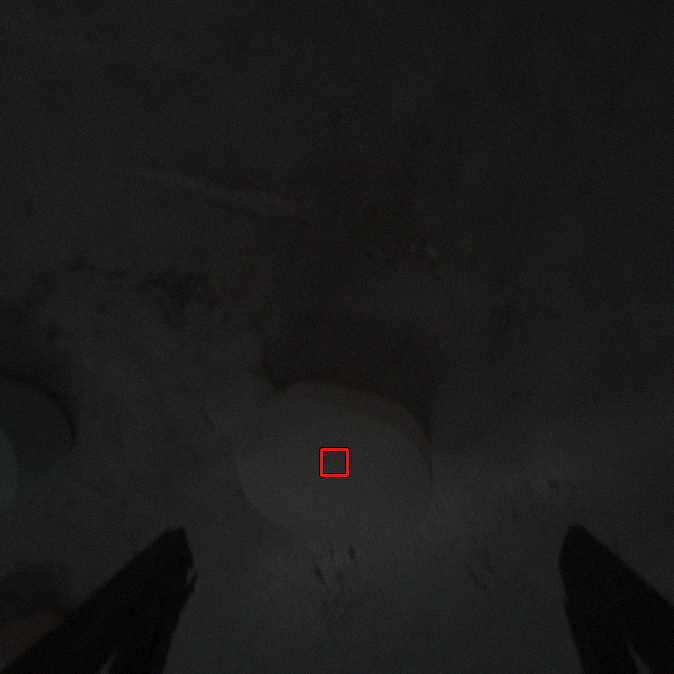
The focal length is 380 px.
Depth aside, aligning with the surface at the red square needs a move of 11 mm to the left and 9 mm up.
